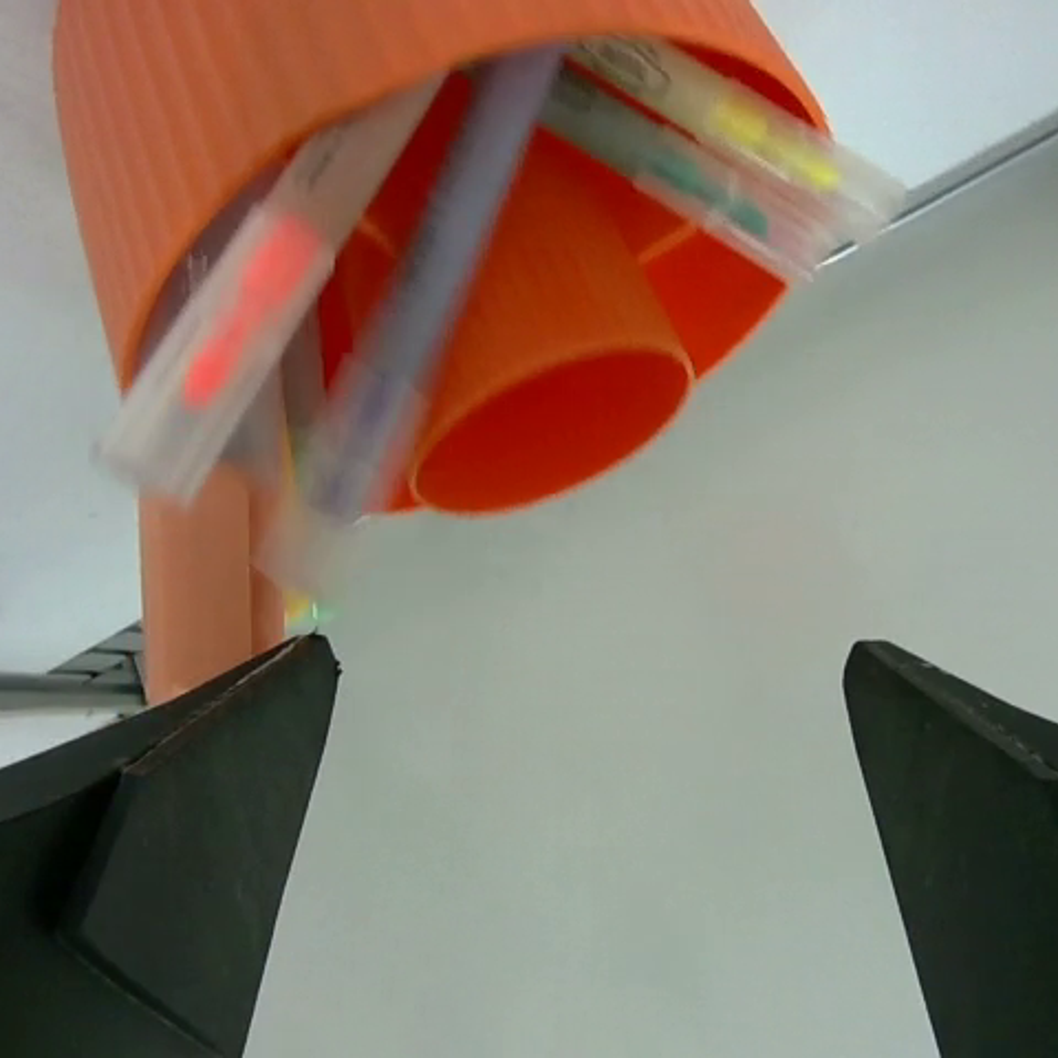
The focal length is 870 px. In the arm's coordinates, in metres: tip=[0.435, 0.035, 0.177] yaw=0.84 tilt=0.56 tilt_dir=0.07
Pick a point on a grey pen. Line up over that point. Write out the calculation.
Grey pen: pixel (428, 285)
Going straight down, the gripper lands at: (290, 11)
Error right in the picture ≈ 0.000 m
Error up in the picture ≈ 0.030 m (measured parallel to the ground, though from here the point appears below the landing spot)
Picture right, in the arm's axes = (cos(yaw), sin(yaw)) = (cos(0.84), sin(0.84)) = (0.667, 0.745)
Picture up, in the arm's axes = (-sin(yaw), cos(yaw)) = (-0.745, 0.667)
Move = error right × picture right + error up × picture up = 0.000 × (0.667, 0.745) + 0.030 × (-0.745, 0.667) = (-0.022, 0.020) m
Goal = tip + move = (0.435, 0.035) + (-0.022, 0.020) = (0.413, 0.055) m
Length of the move = √((-0.022)² + 0.020²) = 0.030 m
Lined up before the move (within 0.02 m)? 0.030 ≥ 0.02, so no
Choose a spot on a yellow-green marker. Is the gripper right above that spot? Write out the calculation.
Yellow-green marker: pixel (735, 144)
Going straight down, the gripper lands at: (290, 11)
Error right in the picture ≈ 0.061 m
Error up in the picture ≈ 0.021 m (measured parallel to the ground, though from here the point appears below the landing spot)
Picture right, in the arm's axes = (cos(yaw), sin(yaw)) = (cos(0.84), sin(0.84)) = (0.667, 0.745)
Picture up, in the arm's axes = (-sin(yaw), cos(yaw)) = (-0.745, 0.667)
Move = error right × picture right + error up × picture up = 0.061 × (0.667, 0.745) + 0.021 × (-0.745, 0.667) = (0.025, 0.059) m
Goal = tip + move = (0.435, 0.035) + (0.025, 0.059) = (0.460, 0.094) m
Length of the move = √(0.025² + 0.059²) = 0.064 m
Lined up (within 0.02 m)? 0.064 ≥ 0.02, so no
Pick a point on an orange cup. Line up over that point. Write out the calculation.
Orange cup: pixel (217, 111)
Going straight down, the gripper lands at: (290, 11)
Error right in the picture ≈ -0.018 m
Error up in the picture ≈ 0.055 m (measured parallel to the ground, though from here the point appears below the landing spot)
Picture right, in the arm's axes = (cos(yaw), sin(yaw)) = (cos(0.84), sin(0.84)) = (0.667, 0.745)
Picture up, in the arm's axes = (-sin(yaw), cos(yaw)) = (-0.745, 0.667)
Move = error right × picture right + error up × picture up = -0.018 × (0.667, 0.745) + 0.055 × (-0.745, 0.667) = (-0.053, 0.023) m
Goal = tip + move = (0.435, 0.035) + (-0.053, 0.023) = (0.382, 0.058) m
Length of the move = √((-0.053)² + 0.023²) = 0.058 m
Lined up before the move (within 0.02 m)? 0.058 ≥ 0.02, so no
